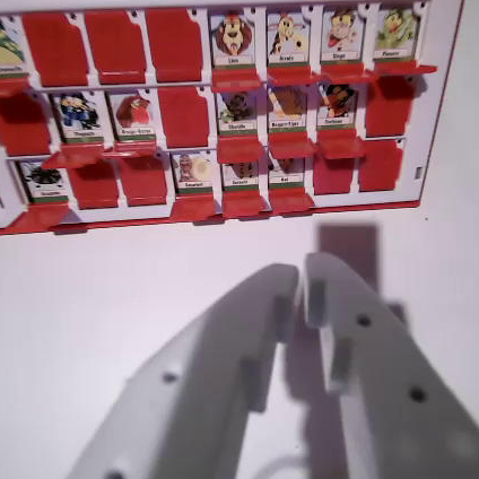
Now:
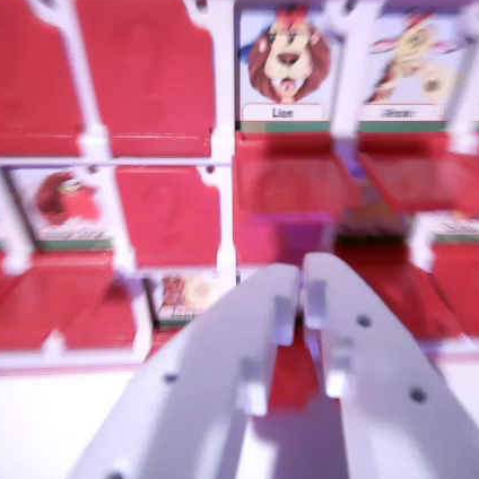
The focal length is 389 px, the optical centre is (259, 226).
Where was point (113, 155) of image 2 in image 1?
[158, 81]
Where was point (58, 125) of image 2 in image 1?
[134, 67]
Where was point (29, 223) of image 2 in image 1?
[115, 125]
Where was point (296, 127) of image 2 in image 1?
[240, 67]
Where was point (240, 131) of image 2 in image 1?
[214, 69]
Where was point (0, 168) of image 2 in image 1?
[105, 93]
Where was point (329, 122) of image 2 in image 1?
[255, 64]
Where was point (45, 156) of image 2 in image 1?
[128, 83]
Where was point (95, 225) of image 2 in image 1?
[146, 126]
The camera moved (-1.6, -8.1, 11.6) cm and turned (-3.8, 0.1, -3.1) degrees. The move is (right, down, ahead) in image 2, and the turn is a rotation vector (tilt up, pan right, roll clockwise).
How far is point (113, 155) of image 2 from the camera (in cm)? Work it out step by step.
Match in image 1: (158, 81)
Lens distortion: small
With the camera's turn undone = (158, 81) rotated by (3.8, -0.1, 3.1) degrees = (163, 45)
Disparity in y = 45 - 155 = -110 px
Pixels from centre = 45 - 226 = -181 px
Depth = (focal length × move down - pixels from centre × move ahead) / disparity = (389 × (-8.1) - (-181) × 11.6) / (-110) = (-3150.9 - (-2099.6)) / (-110) = -1051.3 / (-110) = 9.6 cm
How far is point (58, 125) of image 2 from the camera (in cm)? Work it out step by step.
Match in image 1: (134, 67)
Lens distortion: small
With the camera's turn undone = (134, 67) rotated by (3.8, -0.1, 3.1) degrees = (139, 29)
Disparity in y = 29 - 125 = -96 px
Pixels from centre = 29 - 226 = -197 px
Depth = (focal length × move down - pixels from centre × move ahead) / disparity = (389 × (-8.1) - (-197) × 11.6) / (-96) = (-3150.9 - (-2285.2)) / (-96) = -865.7 / (-96) = 9.0 cm
